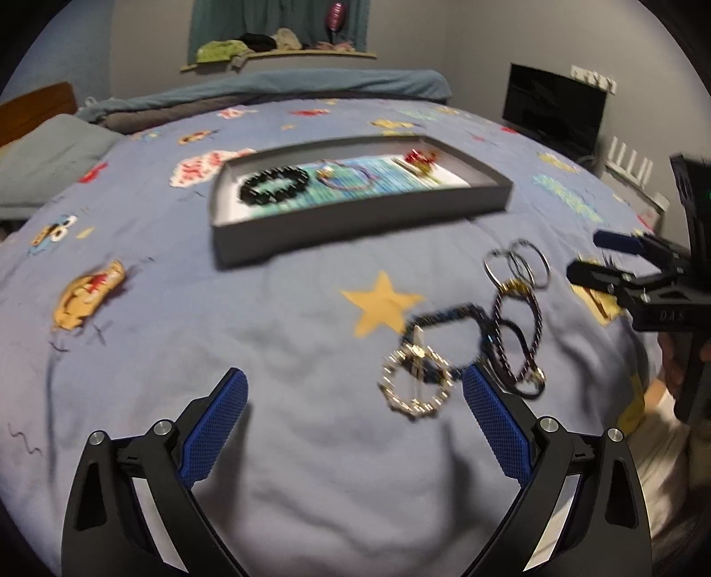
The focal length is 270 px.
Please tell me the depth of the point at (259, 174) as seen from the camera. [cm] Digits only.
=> 30.2
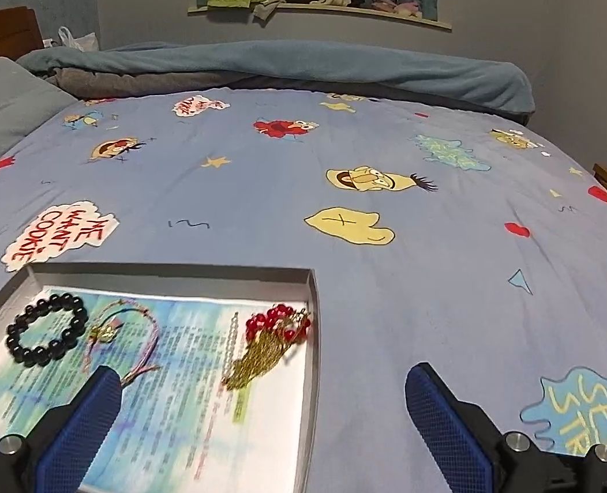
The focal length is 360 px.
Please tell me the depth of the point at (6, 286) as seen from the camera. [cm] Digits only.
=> 25.5
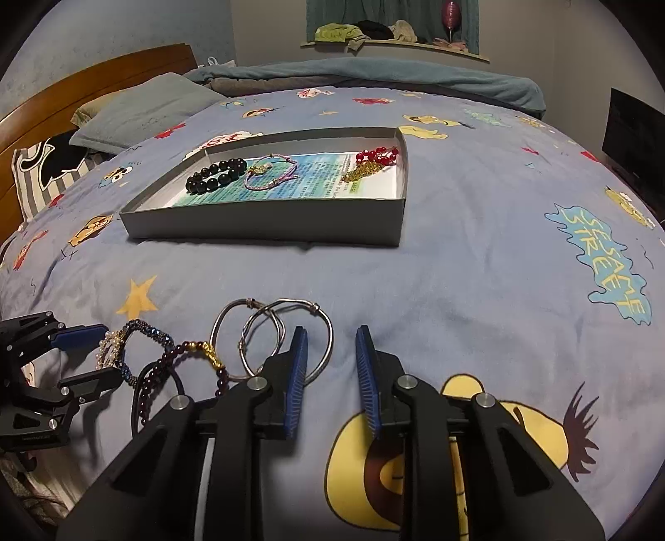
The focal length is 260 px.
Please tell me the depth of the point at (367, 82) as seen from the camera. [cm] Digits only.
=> 89.1
